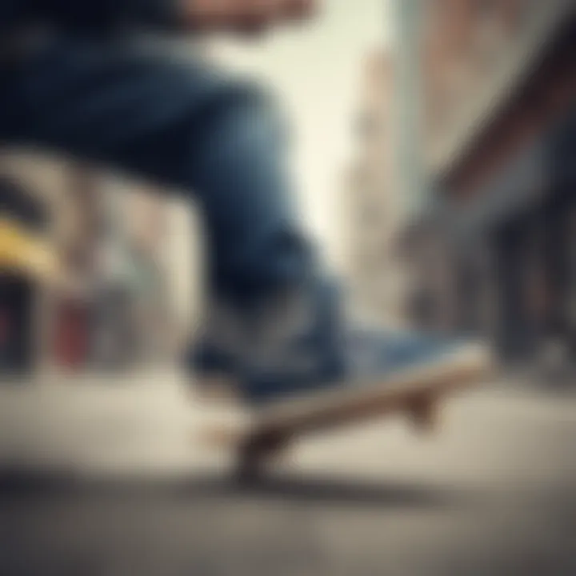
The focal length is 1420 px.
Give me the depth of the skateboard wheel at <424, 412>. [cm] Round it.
303cm

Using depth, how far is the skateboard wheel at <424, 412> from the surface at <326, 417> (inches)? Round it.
8in

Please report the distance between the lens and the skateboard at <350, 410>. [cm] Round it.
305cm

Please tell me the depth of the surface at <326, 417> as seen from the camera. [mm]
3055mm

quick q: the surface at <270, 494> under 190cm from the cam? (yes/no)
No

